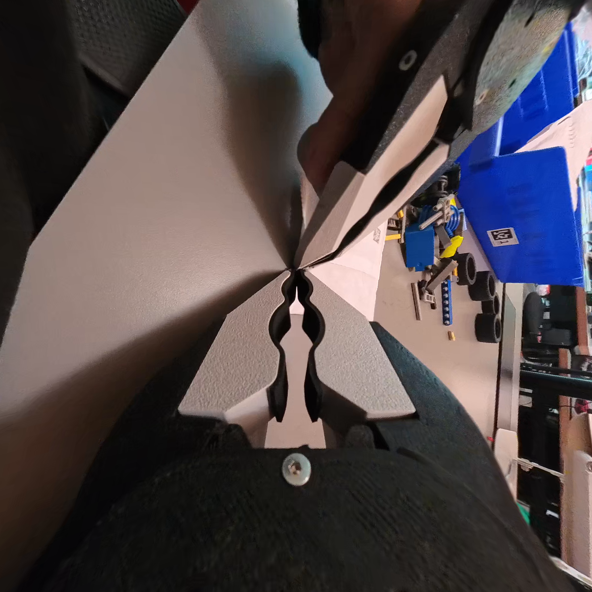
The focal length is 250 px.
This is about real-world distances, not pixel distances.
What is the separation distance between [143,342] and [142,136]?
3.45 inches

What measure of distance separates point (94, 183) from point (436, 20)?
0.427 ft

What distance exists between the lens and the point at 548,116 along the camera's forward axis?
1.244ft

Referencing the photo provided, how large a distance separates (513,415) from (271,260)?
62.5cm

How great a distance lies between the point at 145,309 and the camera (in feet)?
0.344

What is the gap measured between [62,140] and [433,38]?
0.421ft

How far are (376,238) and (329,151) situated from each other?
4.47 inches

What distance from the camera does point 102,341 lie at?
9.5 cm

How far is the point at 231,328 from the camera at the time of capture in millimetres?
91

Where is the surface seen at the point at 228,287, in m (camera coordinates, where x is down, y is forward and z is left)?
(-0.004, 0.129, 0.035)

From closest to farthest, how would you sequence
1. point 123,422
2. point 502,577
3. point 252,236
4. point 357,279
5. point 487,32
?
point 502,577 → point 123,422 → point 487,32 → point 252,236 → point 357,279

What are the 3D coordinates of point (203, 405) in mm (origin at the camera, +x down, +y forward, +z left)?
(29, 65, 24)

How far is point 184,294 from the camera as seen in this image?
0.376 feet

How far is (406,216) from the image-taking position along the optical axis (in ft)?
0.808

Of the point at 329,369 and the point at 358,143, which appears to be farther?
the point at 358,143

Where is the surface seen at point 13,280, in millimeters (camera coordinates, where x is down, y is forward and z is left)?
(-5, 79, 90)

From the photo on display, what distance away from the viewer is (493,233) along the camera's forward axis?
0.371 meters

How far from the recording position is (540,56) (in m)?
0.112

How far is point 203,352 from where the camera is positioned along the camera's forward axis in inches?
3.18

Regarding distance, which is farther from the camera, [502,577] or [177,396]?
[177,396]

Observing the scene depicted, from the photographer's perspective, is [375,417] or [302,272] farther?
[302,272]

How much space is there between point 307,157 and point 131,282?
10.0 centimetres

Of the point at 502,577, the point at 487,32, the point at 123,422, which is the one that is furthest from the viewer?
the point at 487,32
